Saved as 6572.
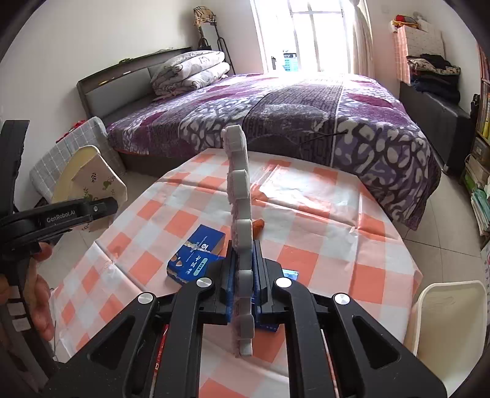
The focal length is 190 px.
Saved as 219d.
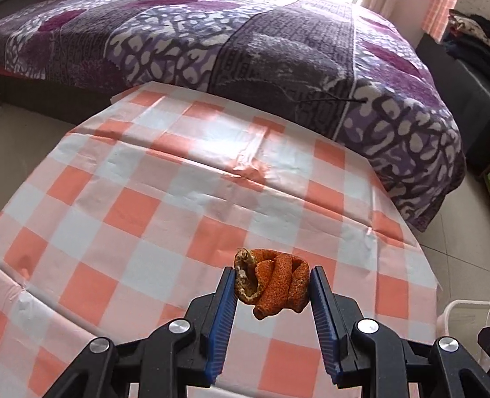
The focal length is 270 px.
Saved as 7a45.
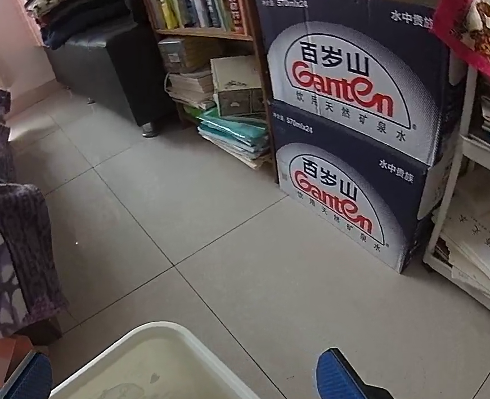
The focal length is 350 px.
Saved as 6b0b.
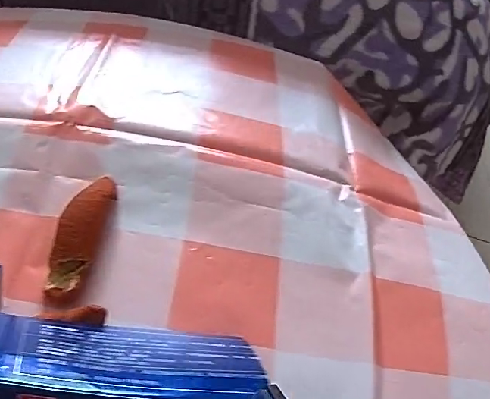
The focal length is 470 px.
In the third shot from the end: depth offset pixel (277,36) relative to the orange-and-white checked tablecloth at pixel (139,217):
19.9 cm
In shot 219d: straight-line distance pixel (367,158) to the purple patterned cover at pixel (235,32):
37.3 cm
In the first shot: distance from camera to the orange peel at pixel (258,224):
29.9 cm
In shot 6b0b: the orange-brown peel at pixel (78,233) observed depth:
22.7 cm
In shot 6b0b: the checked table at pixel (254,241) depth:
26.9 cm
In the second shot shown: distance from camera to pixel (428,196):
44.4 cm
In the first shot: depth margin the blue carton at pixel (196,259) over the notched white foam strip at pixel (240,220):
14.6 cm
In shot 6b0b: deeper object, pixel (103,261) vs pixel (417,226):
Pixel (417,226)
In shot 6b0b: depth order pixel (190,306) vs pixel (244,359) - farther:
Pixel (190,306)
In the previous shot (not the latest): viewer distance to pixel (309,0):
48.8 cm
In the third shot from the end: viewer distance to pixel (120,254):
27.6 cm
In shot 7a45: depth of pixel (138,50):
97.5 cm
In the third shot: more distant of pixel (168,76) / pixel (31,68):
Pixel (31,68)
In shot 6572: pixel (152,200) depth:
42.5 cm
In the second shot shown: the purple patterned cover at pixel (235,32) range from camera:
48.9 cm
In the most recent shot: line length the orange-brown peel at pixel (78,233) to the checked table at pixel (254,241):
10.0 cm
